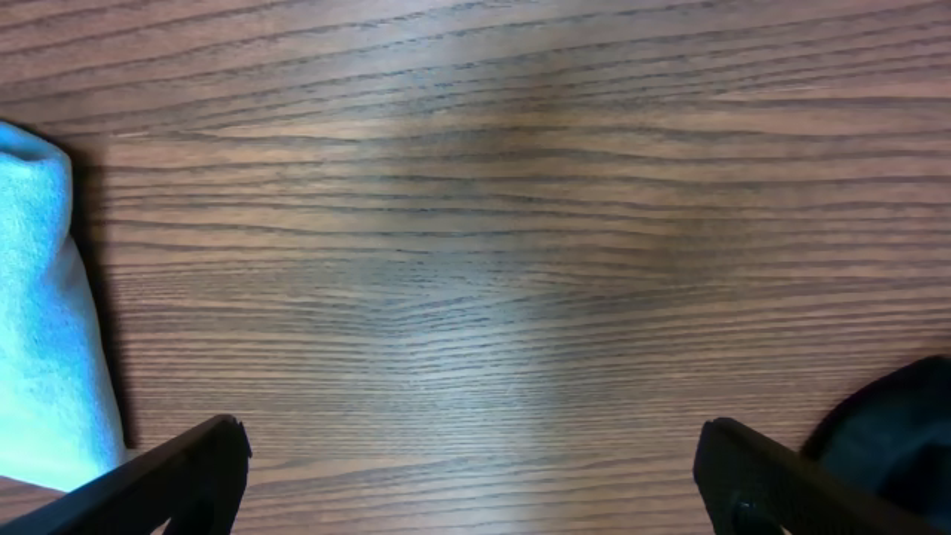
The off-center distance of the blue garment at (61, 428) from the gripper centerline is 7 inches to the left.
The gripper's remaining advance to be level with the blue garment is 3 inches.
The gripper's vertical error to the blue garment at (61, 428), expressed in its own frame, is 3 inches down.
